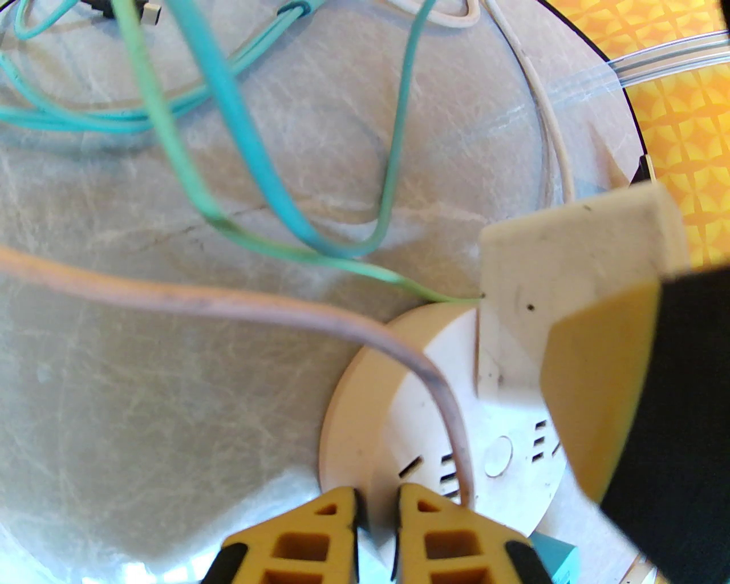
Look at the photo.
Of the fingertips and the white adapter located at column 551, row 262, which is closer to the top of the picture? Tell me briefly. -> The white adapter located at column 551, row 262 is nearer the top of the picture than the fingertips.
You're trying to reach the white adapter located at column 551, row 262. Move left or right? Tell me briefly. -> Hmm, right.
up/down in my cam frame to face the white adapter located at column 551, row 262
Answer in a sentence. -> Shift up.
